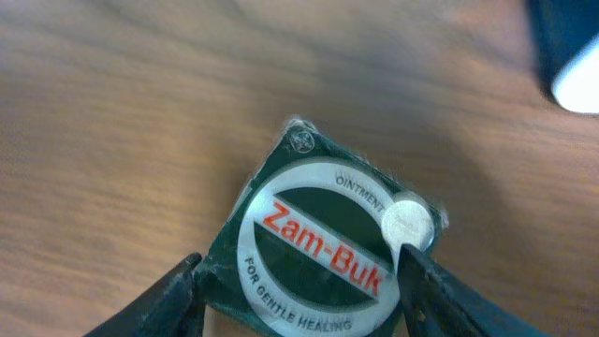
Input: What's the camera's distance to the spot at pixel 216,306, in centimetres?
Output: I'd estimate 8.4 centimetres.
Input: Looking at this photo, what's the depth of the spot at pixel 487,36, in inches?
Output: About 5.7 inches.
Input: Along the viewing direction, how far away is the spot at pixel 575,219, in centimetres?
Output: 12.1 centimetres from the camera.
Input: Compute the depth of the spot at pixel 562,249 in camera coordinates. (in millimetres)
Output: Close to 118 millimetres.
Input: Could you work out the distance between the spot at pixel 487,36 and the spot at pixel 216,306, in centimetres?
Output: Somewhere around 16.5 centimetres.
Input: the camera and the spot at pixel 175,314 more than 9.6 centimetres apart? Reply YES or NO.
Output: NO.
